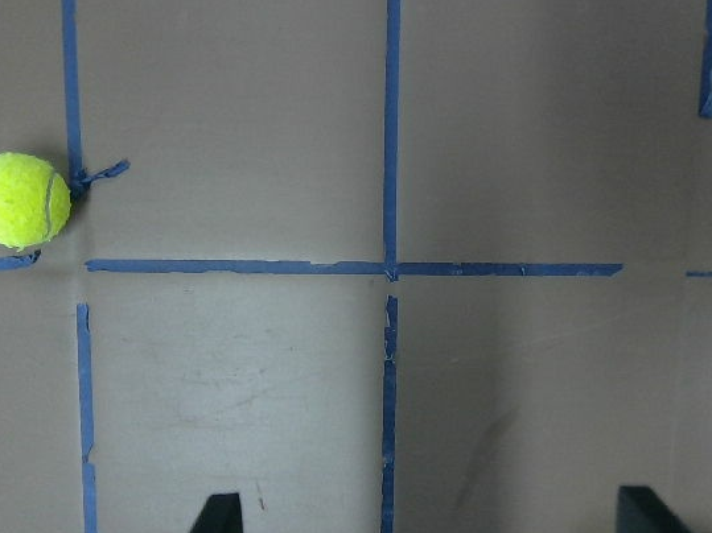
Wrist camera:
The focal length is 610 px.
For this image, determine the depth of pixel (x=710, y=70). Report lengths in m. 0.468
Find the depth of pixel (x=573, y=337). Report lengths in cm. 48.7
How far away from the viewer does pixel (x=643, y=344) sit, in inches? 19.2
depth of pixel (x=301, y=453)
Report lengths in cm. 49.5
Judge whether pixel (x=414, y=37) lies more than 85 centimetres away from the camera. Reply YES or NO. NO
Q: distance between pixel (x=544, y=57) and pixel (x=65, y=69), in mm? 361
